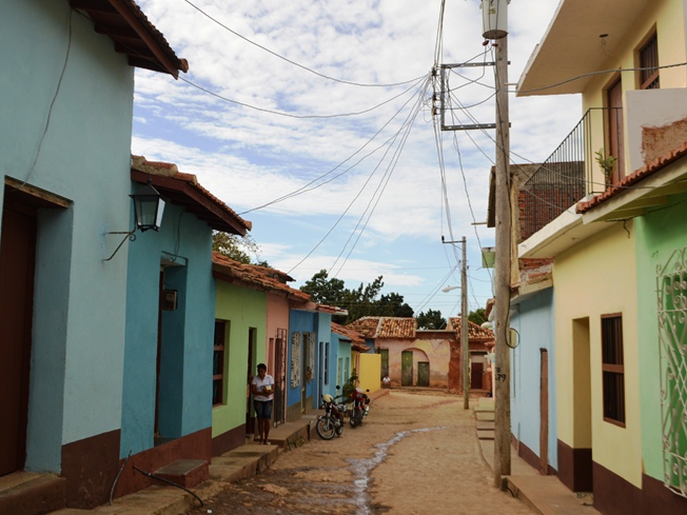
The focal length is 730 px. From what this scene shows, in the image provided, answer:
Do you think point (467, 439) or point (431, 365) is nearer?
point (467, 439)

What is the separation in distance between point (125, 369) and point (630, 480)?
5578mm

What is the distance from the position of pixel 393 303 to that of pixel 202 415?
58.2 meters

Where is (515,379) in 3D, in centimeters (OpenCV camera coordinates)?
(382, 272, 1634)

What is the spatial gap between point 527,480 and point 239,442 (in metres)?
5.21

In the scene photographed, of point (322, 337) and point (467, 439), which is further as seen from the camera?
point (322, 337)

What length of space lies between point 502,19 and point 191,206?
609 centimetres

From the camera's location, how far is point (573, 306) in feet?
35.1

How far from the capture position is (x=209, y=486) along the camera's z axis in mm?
9254

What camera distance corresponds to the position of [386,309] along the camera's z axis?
67.9 meters

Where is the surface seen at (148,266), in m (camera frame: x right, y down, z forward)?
(-2.25, 0.11, 8.40)

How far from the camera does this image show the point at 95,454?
271 inches

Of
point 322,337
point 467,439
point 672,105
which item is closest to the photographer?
point 672,105

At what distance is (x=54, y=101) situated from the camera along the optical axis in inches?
240

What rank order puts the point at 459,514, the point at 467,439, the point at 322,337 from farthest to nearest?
the point at 322,337 → the point at 467,439 → the point at 459,514

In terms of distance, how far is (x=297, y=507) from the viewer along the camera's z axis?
951cm

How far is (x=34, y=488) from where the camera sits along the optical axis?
18.8 feet

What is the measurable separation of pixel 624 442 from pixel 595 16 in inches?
206

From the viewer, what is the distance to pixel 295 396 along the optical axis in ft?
63.5

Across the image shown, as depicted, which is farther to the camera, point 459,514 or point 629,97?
point 459,514

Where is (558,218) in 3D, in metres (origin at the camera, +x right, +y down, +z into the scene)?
(2.90, -0.52, 9.92)

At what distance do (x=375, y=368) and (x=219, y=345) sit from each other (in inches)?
1133

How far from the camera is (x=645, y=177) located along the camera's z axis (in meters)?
6.48
